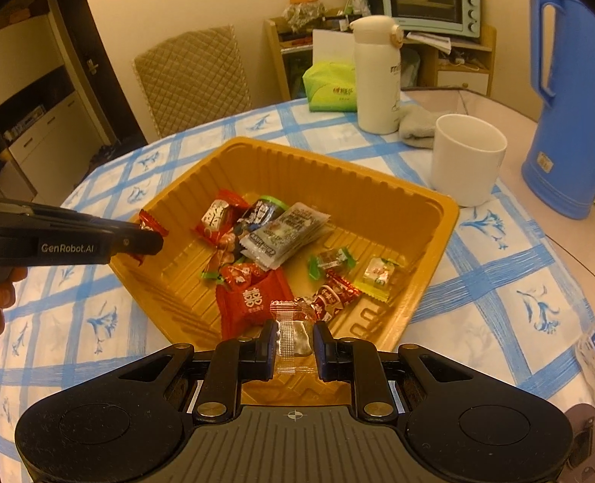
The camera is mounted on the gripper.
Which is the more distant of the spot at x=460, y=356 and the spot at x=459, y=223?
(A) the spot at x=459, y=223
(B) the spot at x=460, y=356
A
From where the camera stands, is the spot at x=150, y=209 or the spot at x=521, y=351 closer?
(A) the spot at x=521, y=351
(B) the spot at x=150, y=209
A
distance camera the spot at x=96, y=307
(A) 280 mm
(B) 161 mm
A
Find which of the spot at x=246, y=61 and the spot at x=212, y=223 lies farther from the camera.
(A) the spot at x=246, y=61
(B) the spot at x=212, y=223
A
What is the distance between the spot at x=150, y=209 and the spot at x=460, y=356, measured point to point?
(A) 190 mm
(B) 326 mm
B
